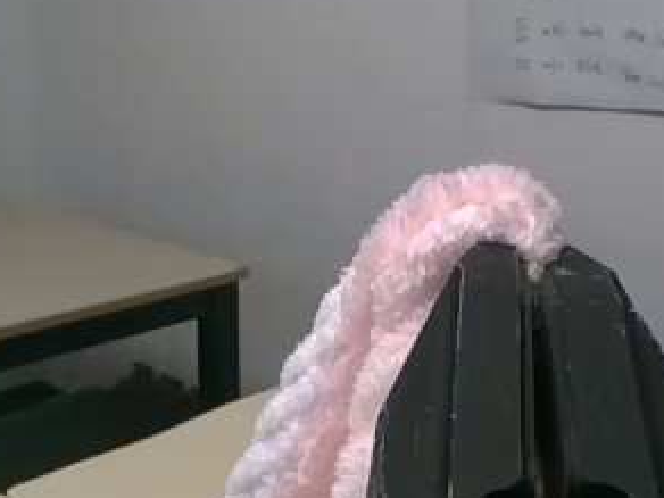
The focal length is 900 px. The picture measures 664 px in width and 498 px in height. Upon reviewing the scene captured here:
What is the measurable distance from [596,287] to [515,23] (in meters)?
1.392

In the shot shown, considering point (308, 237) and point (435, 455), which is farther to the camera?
point (308, 237)

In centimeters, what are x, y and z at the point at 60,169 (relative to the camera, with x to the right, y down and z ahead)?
(-66.1, -19.9, 228.4)

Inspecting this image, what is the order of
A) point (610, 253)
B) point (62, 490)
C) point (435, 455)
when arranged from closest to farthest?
point (435, 455)
point (62, 490)
point (610, 253)

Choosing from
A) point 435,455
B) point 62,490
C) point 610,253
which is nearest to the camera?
point 435,455

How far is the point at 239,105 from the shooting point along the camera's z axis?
186.2 centimetres

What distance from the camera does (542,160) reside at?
1.443 m

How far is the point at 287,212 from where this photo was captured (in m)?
1.842

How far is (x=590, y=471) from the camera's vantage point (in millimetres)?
78

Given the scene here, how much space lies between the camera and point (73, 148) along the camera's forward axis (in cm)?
223.6

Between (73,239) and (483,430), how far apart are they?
158.9cm

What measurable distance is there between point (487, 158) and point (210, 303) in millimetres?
517

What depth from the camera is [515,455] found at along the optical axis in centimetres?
8.2

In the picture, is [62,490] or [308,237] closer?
[62,490]

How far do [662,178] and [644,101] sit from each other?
121mm

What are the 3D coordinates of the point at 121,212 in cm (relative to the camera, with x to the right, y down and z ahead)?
(-48.7, -8.8, 217.4)

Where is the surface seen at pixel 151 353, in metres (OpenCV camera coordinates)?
(-0.447, 0.260, 2.349)

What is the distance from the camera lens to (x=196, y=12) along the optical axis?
1.885 meters

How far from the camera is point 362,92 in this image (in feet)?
5.424

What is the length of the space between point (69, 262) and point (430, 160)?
62.3cm

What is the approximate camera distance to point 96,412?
2.065m

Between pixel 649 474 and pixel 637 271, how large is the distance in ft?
4.514
